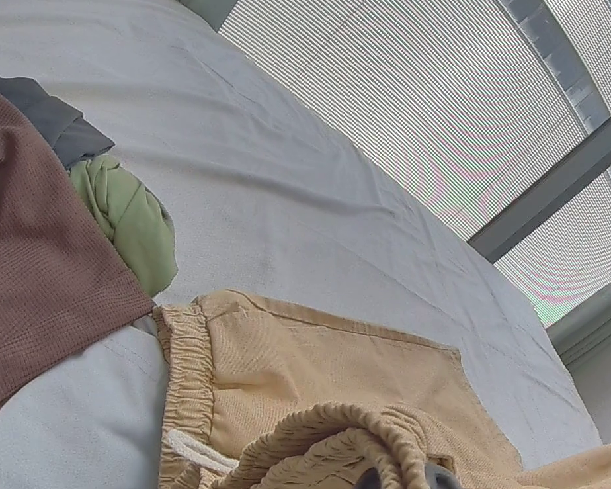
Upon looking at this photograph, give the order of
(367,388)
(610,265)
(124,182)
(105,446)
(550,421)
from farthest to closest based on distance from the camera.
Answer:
(610,265)
(550,421)
(367,388)
(124,182)
(105,446)

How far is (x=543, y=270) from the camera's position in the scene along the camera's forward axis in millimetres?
1386

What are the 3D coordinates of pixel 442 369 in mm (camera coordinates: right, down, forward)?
(200, 187, 463)

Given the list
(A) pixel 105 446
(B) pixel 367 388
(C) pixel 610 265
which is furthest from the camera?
(C) pixel 610 265

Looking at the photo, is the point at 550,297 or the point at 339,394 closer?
the point at 339,394

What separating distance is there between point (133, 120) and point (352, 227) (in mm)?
378

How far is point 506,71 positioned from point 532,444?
1218 mm

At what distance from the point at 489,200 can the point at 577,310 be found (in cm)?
85.4

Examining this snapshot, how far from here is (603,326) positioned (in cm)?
139.2

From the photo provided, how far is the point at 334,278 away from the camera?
463 mm

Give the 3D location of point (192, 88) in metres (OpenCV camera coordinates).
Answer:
(-0.204, -0.269, 0.587)

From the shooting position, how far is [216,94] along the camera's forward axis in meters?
0.637

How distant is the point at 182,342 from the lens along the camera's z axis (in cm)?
21.6

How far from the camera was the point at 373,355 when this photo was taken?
381 mm

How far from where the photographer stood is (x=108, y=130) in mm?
374

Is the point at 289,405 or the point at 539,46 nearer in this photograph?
the point at 289,405

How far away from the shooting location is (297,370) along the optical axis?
0.261 m

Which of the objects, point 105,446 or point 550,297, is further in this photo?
point 550,297

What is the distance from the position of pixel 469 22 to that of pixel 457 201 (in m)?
0.703

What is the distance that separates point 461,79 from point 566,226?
81.9cm

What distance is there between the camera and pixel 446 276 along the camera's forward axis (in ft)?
2.590

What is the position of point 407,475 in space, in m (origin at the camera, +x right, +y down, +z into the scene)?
(0.021, 0.052, 0.064)

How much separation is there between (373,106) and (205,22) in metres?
0.606
